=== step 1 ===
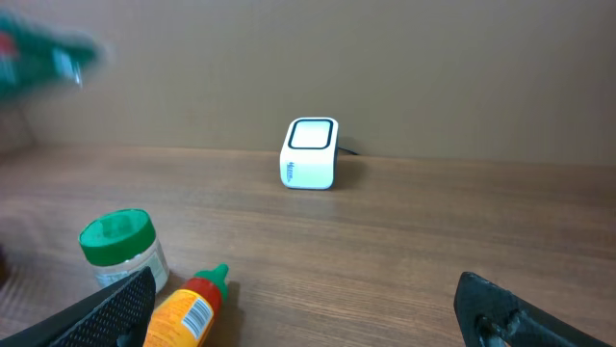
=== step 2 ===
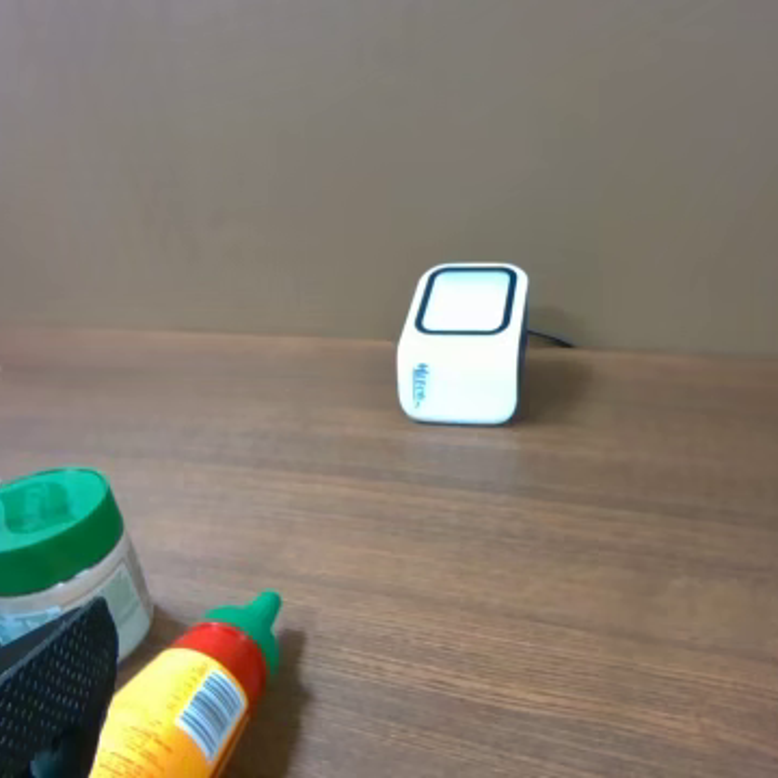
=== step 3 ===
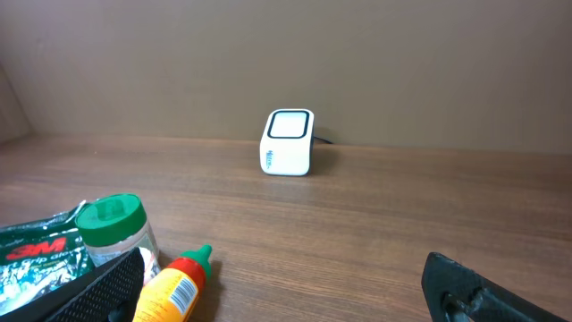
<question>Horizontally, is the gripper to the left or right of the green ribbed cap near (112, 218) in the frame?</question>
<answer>Right</answer>
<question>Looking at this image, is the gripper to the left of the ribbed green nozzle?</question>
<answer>No</answer>
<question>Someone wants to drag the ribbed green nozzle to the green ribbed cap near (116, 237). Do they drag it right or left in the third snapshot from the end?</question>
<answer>Left</answer>
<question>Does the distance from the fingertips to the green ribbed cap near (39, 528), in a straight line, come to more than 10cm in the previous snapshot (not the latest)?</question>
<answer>Yes</answer>
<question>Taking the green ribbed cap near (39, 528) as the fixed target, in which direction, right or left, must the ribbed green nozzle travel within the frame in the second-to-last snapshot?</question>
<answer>Left</answer>
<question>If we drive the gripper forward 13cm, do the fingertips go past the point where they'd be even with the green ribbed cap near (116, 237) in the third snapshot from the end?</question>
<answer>No</answer>
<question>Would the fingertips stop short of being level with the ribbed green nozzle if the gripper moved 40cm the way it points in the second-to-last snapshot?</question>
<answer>No</answer>
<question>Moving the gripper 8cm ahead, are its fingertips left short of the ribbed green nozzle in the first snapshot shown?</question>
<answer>Yes</answer>
